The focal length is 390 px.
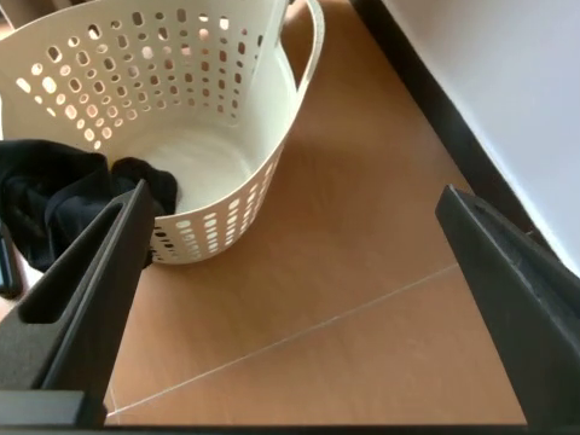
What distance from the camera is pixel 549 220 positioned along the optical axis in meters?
0.785

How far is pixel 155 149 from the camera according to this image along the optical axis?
77.1cm

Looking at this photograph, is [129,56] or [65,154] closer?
[65,154]

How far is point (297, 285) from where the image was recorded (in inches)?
28.49

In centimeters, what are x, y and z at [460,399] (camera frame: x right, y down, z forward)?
(29.1, 31.1, 67.9)

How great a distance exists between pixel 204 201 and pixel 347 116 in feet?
1.221

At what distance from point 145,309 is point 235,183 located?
0.285 m

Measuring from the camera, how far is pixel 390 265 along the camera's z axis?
0.757m

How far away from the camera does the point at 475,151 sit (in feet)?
2.732

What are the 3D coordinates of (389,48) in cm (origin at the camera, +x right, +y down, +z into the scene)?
(23.3, -39.6, 93.1)

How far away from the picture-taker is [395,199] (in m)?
0.806

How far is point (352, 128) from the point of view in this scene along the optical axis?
86.7cm

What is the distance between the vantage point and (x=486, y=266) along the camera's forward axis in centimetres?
16.2

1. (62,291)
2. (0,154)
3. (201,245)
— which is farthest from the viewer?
(201,245)

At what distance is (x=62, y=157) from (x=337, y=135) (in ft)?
1.861

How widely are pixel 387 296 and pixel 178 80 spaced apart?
570mm

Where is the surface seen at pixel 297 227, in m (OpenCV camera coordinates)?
(0.015, 0.020, 0.765)

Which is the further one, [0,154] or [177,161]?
[177,161]

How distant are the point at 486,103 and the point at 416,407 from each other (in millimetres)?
582

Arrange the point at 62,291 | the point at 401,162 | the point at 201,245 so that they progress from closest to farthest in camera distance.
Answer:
1. the point at 62,291
2. the point at 201,245
3. the point at 401,162

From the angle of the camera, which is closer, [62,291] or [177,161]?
[62,291]

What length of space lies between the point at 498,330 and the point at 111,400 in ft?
2.075

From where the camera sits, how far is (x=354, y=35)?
3.169 feet
